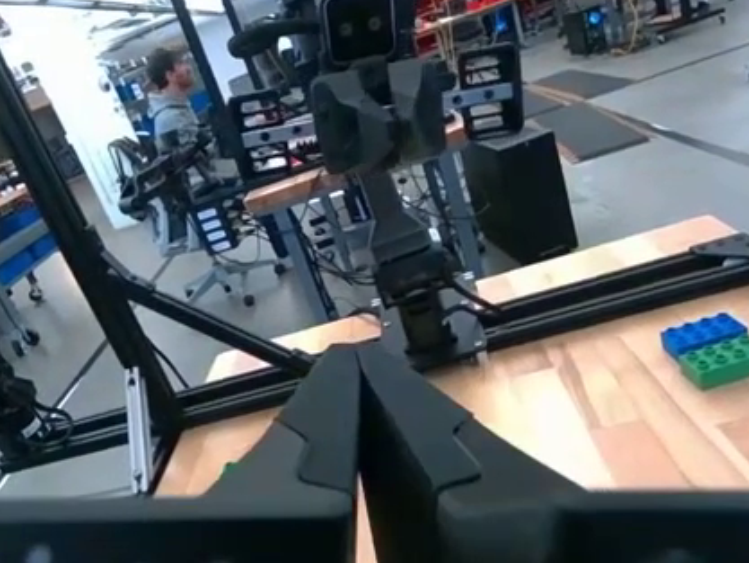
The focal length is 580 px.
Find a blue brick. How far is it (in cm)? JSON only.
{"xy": [701, 333], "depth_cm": 54.8}
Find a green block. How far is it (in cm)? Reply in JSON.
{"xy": [726, 362], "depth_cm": 50.7}
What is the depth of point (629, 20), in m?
5.368
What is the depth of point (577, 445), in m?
0.509
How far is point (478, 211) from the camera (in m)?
2.739
